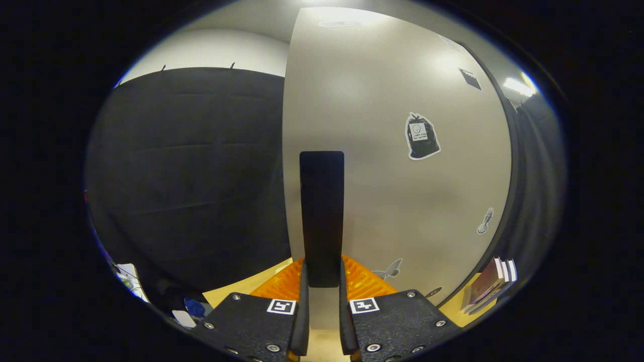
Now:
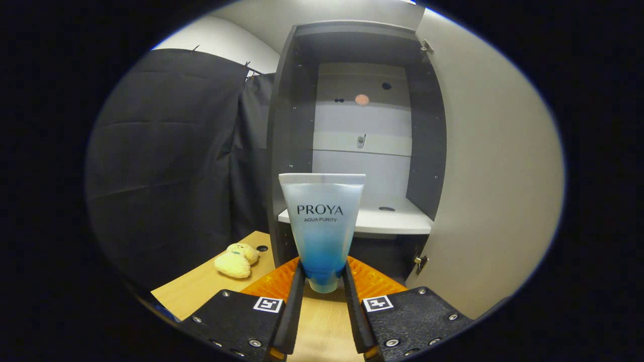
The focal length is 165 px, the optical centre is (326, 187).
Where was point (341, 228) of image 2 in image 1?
moved
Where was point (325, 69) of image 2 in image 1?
hidden
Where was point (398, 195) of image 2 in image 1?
hidden
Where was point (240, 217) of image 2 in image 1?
hidden
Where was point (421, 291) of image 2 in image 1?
on the gripper
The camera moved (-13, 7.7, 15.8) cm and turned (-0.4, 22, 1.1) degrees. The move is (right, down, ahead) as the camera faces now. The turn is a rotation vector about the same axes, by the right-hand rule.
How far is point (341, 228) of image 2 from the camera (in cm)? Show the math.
Match in image 1: it moved, so can't triangulate
Depth ≈ 9.4 cm
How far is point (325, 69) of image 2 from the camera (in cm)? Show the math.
Match in image 1: hidden, so can't triangulate
Depth ≈ 49.1 cm
